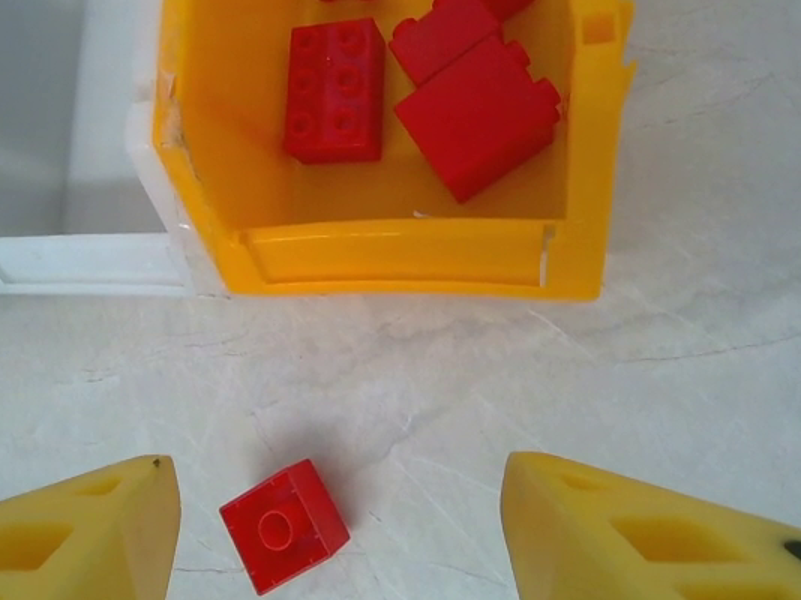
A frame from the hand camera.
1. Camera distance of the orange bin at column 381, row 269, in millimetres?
Depth: 185 mm.
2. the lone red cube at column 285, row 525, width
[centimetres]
I'd say 3.6 cm.
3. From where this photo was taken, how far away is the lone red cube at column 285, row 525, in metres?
The lone red cube at column 285, row 525 sits about 0.199 m away.
